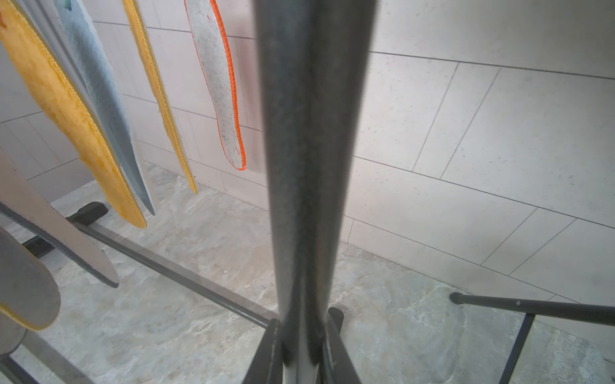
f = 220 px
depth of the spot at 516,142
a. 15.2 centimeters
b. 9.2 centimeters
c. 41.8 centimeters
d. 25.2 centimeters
d
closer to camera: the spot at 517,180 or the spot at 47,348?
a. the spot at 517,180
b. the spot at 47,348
a
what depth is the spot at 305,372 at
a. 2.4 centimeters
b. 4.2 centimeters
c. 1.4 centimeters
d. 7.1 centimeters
d
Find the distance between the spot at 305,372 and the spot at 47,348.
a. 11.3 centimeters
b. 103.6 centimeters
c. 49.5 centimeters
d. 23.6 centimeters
c
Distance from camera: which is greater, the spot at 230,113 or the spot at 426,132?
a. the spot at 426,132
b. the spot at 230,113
b
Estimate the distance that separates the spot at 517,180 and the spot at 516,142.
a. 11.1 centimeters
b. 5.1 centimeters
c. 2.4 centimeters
b
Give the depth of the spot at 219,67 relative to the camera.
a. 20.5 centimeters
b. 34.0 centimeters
b
